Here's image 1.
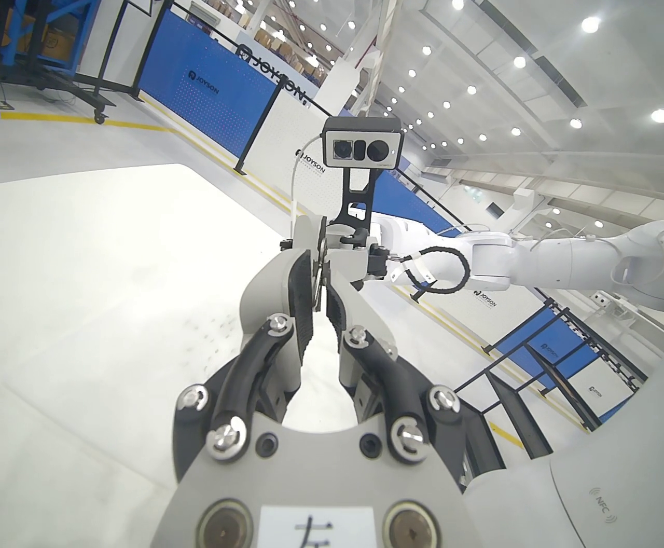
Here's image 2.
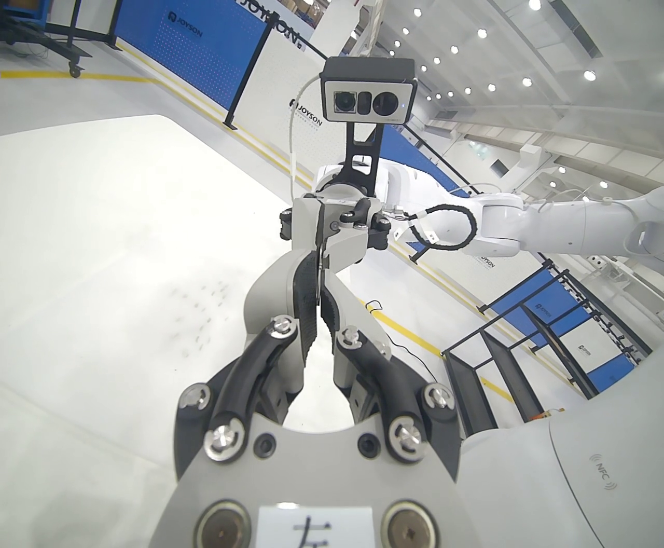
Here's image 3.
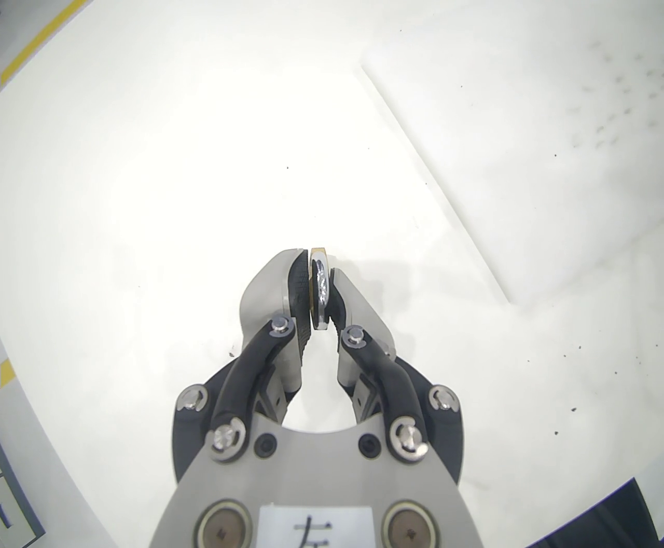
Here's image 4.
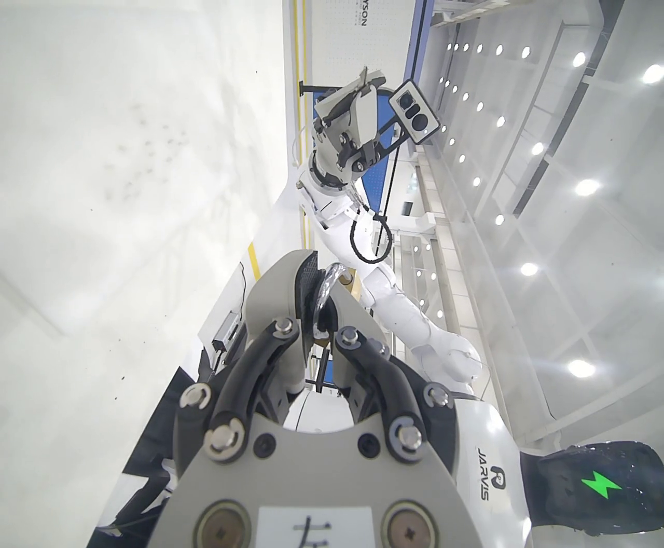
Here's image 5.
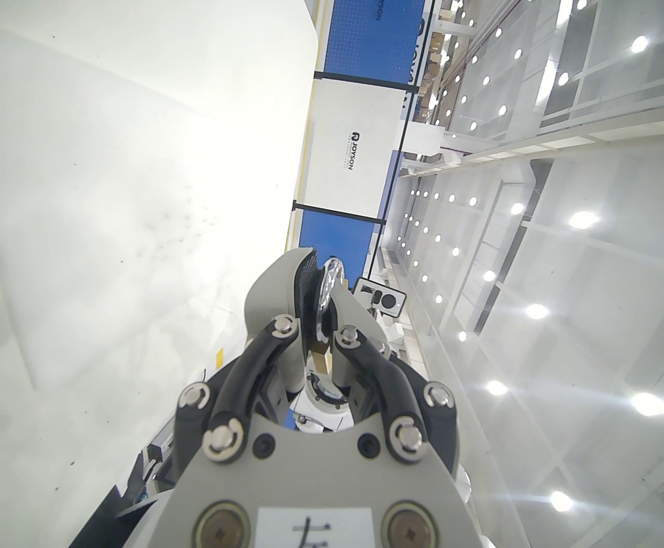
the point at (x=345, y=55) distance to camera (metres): 2.44
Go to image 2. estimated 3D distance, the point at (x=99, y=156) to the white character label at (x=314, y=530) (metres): 0.51
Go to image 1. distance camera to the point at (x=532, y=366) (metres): 3.85
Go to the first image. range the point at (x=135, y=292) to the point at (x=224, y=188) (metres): 2.44
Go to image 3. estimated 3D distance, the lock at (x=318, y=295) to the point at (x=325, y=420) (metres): 0.12
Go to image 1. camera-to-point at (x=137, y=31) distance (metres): 2.29
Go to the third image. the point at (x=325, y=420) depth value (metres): 0.18
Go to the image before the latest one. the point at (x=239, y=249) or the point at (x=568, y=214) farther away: point at (x=568, y=214)
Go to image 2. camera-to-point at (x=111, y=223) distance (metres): 0.30
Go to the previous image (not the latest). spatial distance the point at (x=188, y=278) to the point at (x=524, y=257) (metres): 8.71
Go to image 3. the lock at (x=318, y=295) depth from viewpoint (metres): 0.10
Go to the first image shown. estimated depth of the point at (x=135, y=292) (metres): 0.30
